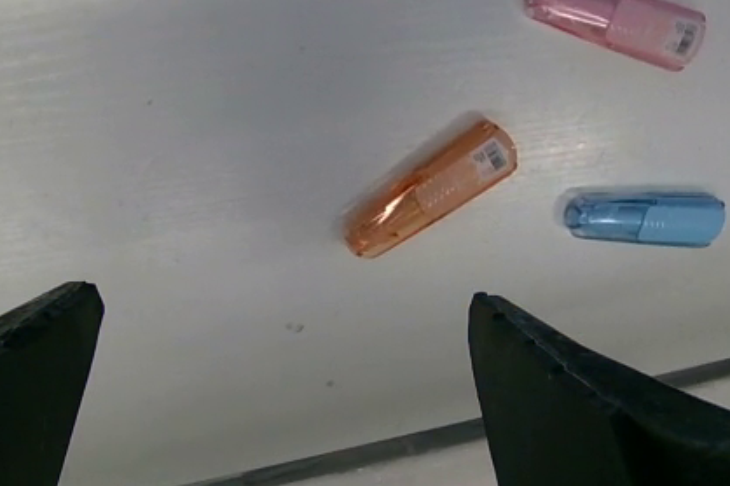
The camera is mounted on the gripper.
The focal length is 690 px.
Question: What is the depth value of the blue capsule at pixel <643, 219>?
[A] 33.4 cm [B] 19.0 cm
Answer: A

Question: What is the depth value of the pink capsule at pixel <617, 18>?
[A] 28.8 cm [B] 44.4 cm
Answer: A

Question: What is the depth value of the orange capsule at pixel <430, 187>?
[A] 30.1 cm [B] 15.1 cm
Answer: A

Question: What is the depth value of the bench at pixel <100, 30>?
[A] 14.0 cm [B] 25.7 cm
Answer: B

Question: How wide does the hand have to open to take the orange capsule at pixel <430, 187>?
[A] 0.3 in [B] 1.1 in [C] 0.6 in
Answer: B

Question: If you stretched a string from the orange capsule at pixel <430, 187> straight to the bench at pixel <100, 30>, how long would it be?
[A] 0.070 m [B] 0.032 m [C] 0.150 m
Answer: C

